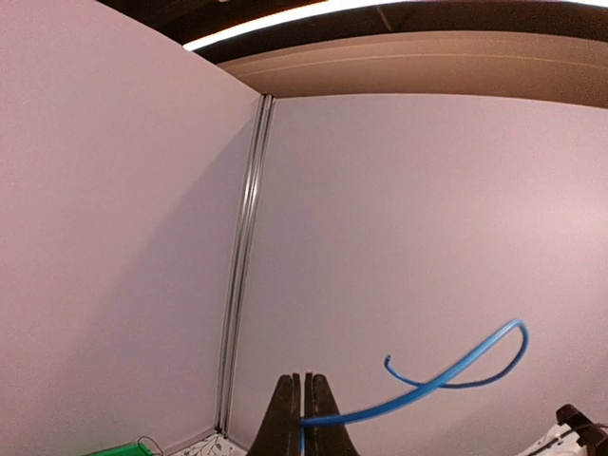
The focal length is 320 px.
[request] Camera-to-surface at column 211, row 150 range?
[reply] 69.4cm
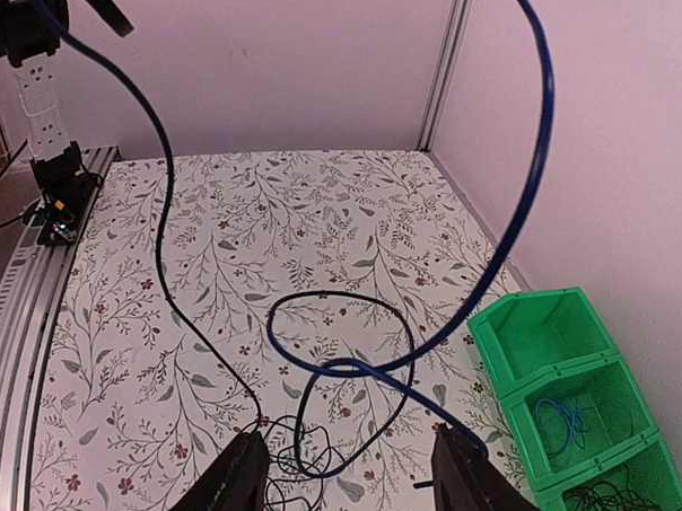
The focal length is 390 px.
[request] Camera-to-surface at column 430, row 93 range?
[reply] 83.3cm
